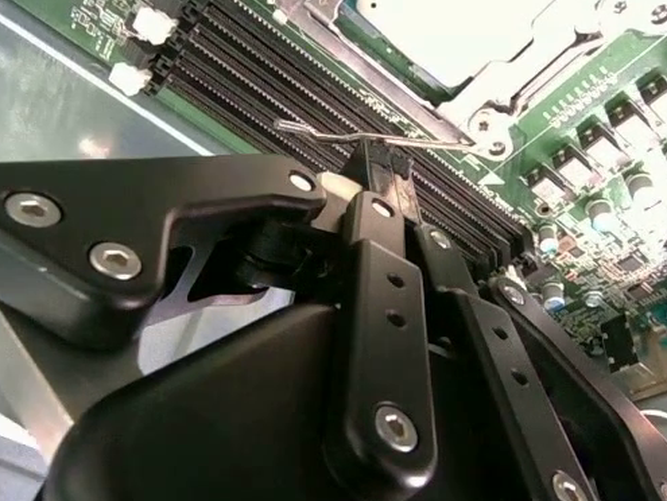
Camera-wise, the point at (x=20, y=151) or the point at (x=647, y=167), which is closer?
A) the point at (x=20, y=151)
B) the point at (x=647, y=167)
A)

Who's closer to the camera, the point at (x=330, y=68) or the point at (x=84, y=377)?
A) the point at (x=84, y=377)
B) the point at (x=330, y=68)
A)

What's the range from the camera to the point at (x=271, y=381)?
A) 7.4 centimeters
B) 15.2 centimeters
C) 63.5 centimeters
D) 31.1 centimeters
A)

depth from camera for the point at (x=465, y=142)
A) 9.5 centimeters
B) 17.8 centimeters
B)

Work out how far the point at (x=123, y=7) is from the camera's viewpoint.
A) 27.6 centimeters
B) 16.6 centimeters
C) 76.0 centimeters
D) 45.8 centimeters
B)

